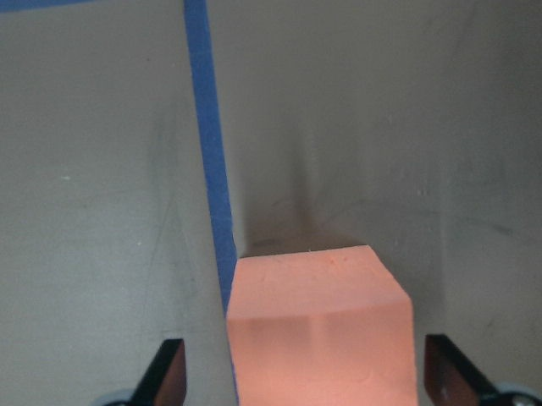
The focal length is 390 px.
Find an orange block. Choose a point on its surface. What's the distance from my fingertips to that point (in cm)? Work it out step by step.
Where the fingertips would meet: at (302, 345), depth ≈ 16.0 cm
Orange block: at (320, 334), depth ≈ 12.5 cm
Ahead = object depth − fingertip depth = 12.5 − 16.0 = -3.5 cm
Right of the fingertips ≈ 0.3 cm
Down from the fingertips ≈ -1.6 cm
Total distance = √(ahead² + right² + down²) = √((-3.5)² + 0.3² + (-1.6)²) = 3.9 cm
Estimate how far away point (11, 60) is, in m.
0.165
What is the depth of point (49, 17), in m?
0.161
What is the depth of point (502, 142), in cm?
17.1
